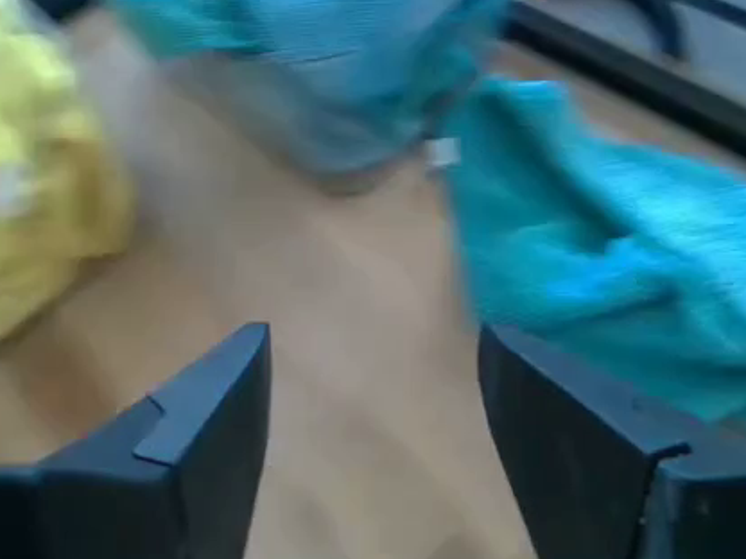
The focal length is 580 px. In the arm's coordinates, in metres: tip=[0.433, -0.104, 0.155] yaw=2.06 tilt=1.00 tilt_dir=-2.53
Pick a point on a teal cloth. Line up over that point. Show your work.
Teal cloth: at (659, 282)
Going straight down, the gripper lands at: (430, 519)
Gap right in the picture ≈ 0.101 m
Gap up in the picture ≈ 0.077 m
Picture right, in the arm's axes = (cos(yaw), sin(yaw)) = (cos(2.06), sin(2.06)) = (-0.470, 0.883)
Picture up, in the arm's axes = (-sin(yaw), cos(yaw)) = (-0.883, -0.470)
Move = gap right * picture right + gap up * picture up = 0.101 * (-0.470, 0.883) + 0.077 * (-0.883, -0.470) = (-0.115, 0.053) m
Target = tip + move = (0.433, -0.104) + (-0.115, 0.053) = (0.318, -0.051) m
Length of the move = sqrt((-0.115)^2 + 0.053^2) = 0.127 m
Lined up already (within 0.02 m)? 0.127 >= 0.02, so no
